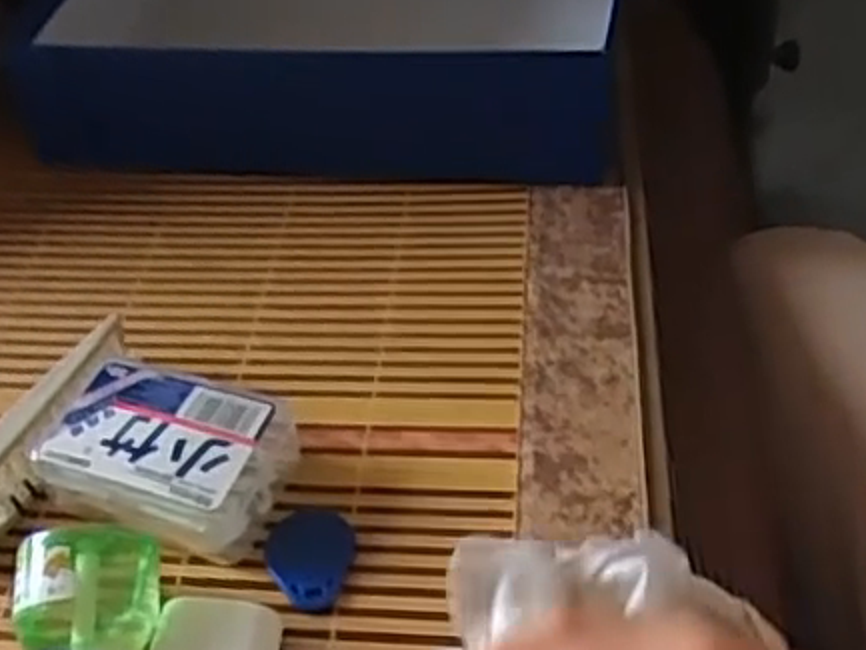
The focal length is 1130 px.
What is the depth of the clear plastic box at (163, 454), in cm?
42.3
